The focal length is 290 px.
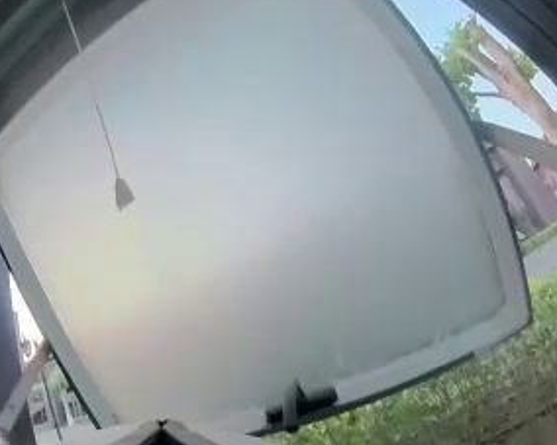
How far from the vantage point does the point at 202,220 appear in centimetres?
45.3

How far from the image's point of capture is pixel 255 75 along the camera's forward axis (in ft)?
1.505

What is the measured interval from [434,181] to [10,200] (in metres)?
0.765

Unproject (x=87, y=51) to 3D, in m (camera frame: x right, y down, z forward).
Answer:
(-0.326, -0.343, 0.455)

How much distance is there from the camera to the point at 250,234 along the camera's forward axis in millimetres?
454

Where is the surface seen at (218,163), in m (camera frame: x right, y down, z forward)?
(-0.088, -0.092, 0.456)

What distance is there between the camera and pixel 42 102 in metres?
0.452

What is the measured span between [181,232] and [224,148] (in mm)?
148

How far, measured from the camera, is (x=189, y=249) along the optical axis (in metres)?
0.452

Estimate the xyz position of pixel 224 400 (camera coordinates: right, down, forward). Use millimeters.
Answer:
(-75, 301, 445)

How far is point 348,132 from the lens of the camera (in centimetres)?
45.9

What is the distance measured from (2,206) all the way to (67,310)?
0.274 meters

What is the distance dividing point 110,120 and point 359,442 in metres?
1.105

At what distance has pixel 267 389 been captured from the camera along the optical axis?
447 mm

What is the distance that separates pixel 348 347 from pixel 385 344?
0.058m

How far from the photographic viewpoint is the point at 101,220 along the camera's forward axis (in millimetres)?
450

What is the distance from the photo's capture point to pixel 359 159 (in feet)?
1.504

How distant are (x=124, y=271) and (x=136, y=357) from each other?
0.533 ft
